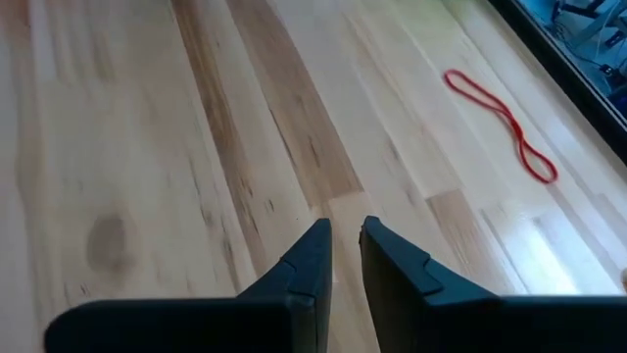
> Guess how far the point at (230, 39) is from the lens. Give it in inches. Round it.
Approximately 10 in.
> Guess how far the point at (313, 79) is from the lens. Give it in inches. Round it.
Approximately 10 in.
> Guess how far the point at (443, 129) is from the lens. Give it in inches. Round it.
Approximately 11 in.
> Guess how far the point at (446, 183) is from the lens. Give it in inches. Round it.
Approximately 10 in.
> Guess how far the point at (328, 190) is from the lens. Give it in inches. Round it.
Approximately 8 in.
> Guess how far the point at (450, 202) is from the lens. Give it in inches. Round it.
Approximately 9 in.
